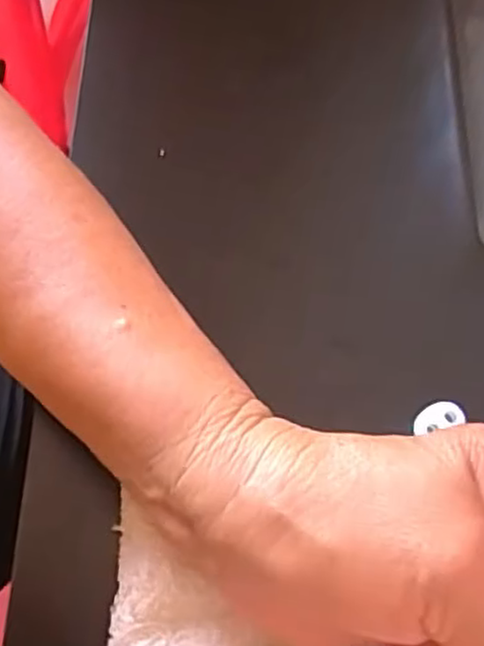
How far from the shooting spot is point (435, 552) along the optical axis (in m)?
0.186

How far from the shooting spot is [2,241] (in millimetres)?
246

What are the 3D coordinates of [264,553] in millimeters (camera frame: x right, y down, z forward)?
(5, 62, 199)

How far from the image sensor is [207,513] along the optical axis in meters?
0.209

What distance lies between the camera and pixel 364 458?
205 millimetres

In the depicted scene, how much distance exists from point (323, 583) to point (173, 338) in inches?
3.42

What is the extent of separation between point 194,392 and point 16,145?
123 mm

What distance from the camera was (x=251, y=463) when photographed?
20.7 centimetres

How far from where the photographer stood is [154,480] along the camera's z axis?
0.732 feet

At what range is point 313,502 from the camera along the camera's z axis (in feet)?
0.647

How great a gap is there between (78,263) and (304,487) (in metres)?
0.107

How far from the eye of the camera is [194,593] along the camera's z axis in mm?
249

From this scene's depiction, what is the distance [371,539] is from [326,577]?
16 mm

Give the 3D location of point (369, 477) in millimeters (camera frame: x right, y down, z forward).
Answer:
(33, 41, 200)

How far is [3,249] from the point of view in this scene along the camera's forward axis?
0.245 meters

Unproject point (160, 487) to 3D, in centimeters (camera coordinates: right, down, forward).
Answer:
(-2.6, 5.0, 22.1)
